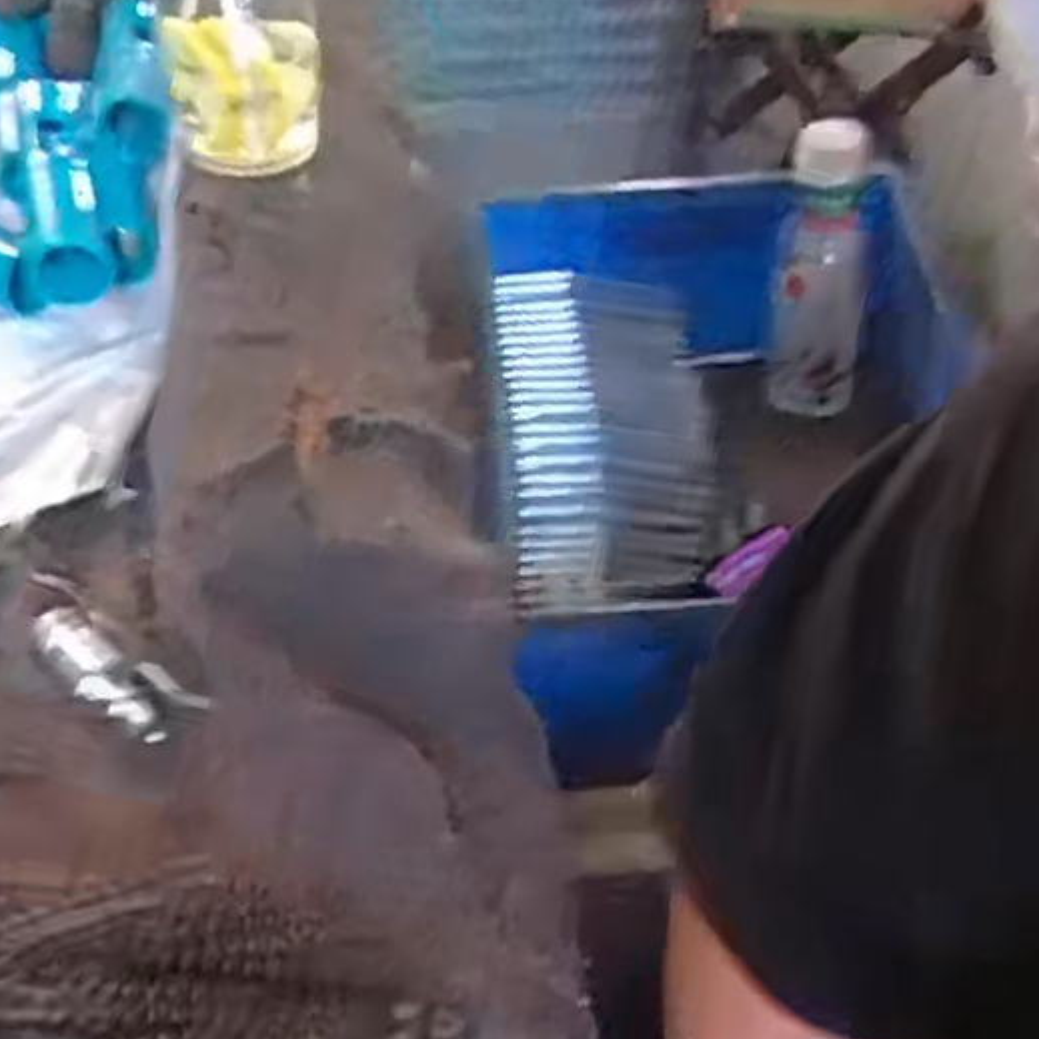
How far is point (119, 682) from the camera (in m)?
0.401
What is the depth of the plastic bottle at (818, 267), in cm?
92.7
